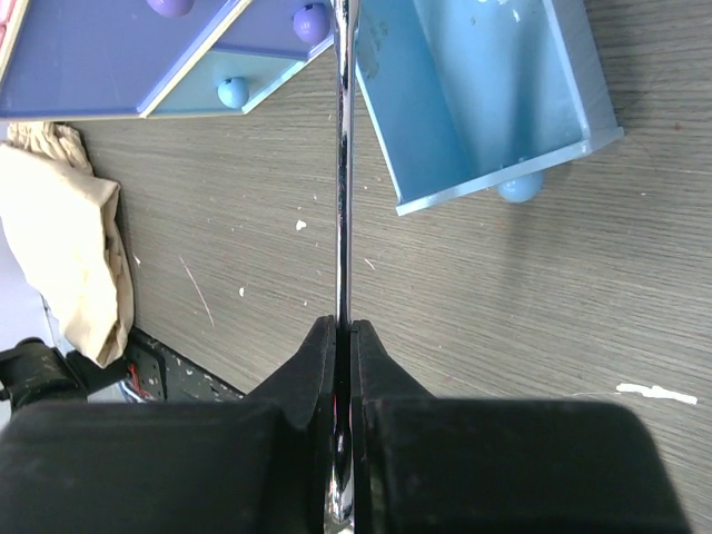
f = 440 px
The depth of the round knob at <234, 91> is 265 mm.
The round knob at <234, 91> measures 18 mm across.
